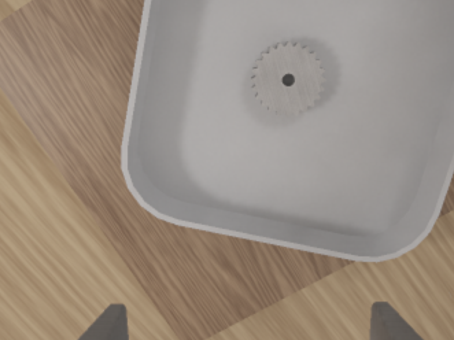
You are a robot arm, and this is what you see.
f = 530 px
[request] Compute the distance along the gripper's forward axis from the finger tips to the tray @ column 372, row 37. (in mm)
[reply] About 276 mm.
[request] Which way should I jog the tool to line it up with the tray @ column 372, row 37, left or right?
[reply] Right, I think.
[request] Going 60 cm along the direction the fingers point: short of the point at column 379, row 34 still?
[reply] no
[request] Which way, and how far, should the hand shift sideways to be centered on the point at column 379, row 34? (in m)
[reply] About 0.095 m right, I think.
